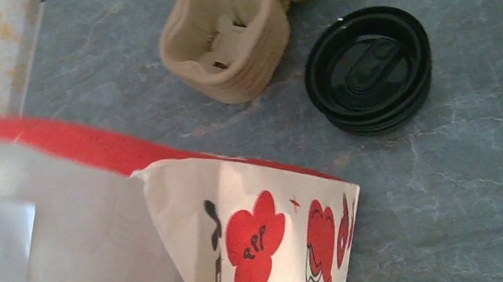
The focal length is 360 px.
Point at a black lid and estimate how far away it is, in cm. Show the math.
Pixel: (369, 66)
Edges: (330, 27), (415, 112)
Size in the image = √((415 - 330)² + (112 - 27)²) = 120 px
Real size ≈ 9.4 cm
Distance from the camera = focal length × real size / size in the image = 360 × 9.4 / 120 = 28.2 cm
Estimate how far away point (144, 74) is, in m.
0.49
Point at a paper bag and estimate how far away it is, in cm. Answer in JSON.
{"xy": [239, 213], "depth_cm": 10.4}
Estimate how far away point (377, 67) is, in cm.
27.9
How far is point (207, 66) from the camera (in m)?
0.35
